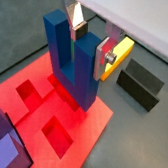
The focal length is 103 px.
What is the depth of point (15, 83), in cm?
25.1
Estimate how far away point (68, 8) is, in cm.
11.6
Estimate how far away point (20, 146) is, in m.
0.17
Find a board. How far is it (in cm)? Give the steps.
Position in the image: (88, 128)
Opposite edges: (6, 80), (88, 154)
Size in the image = √((88 - 6)² + (154 - 80)²) = 110 px
Real size ≈ 23.3 cm
Distance from the camera = focal length · real size / size in the image = 103 · 23.3 / 110 = 21.8 cm
